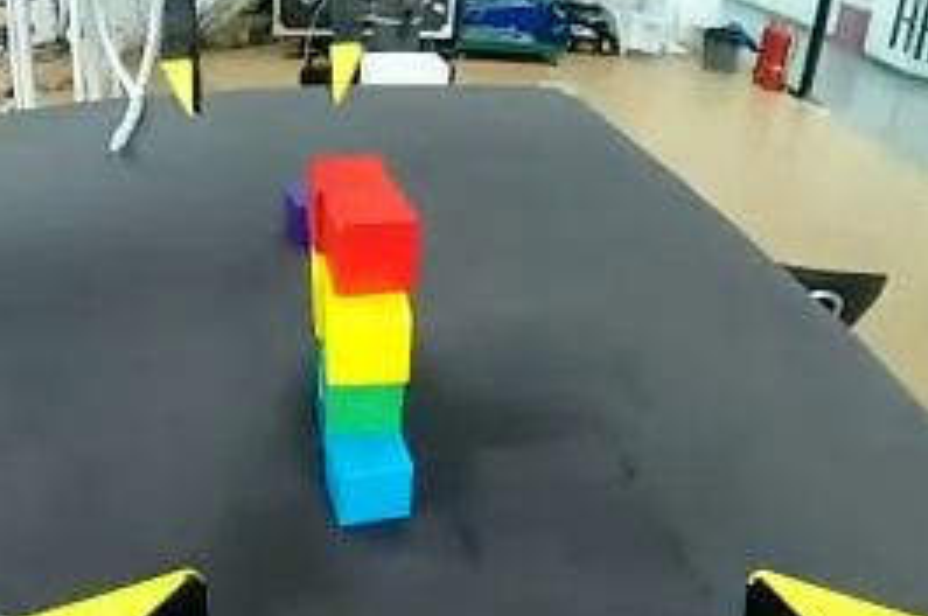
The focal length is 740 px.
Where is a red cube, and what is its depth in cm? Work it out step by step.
Pixel: (365, 236)
Edges: (320, 241), (417, 234)
Apparent size = √((417 - 320)² + (241 - 234)²) = 97 px
Real size ≈ 3.5 cm
Distance = focal length × real size / apparent size = 740 × 3.5 / 97 = 26.7 cm
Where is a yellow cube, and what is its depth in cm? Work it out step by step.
Pixel: (365, 330)
Edges: (323, 337), (411, 337)
Apparent size = 411 - 323 = 88 px
Real size ≈ 3.1 cm
Distance = focal length × real size / apparent size = 740 × 3.1 / 88 = 26.1 cm
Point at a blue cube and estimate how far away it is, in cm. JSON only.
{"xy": [365, 463], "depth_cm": 27.7}
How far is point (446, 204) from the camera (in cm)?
54.6
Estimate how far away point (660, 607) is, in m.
0.269
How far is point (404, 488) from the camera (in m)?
0.285
